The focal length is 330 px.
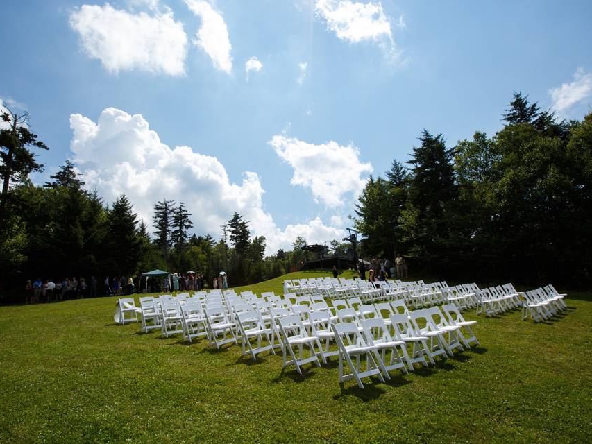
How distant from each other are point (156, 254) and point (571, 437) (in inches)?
1570

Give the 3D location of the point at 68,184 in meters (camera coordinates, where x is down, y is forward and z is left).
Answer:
(-4.76, 41.79, 29.39)

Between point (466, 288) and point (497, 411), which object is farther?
point (466, 288)

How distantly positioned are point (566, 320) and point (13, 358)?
45.8 feet

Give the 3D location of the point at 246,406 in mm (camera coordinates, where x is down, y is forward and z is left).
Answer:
(2433, 4359, 652)

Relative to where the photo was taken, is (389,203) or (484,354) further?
(389,203)

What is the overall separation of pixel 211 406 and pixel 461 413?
3.11m

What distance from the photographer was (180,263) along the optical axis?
46.5m

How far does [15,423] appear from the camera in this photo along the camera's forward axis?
12.9 ft

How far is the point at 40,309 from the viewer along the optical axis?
1521 cm

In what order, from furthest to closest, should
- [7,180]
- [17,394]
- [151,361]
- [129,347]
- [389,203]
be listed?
[389,203], [7,180], [129,347], [151,361], [17,394]

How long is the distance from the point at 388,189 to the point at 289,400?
112 feet

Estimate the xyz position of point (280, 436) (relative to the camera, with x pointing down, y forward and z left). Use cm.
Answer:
(235, 365, 17)

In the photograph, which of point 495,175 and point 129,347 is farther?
point 495,175

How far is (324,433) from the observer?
3682mm

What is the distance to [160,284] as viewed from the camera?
30.6m

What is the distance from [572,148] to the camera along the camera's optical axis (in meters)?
21.5

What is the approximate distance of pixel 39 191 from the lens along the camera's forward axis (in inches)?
1172

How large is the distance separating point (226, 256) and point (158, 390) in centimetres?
5620

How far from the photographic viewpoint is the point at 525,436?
3638 millimetres

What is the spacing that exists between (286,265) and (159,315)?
1780 inches

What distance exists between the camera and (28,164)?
987 inches

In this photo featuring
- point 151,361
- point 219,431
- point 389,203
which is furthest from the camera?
point 389,203
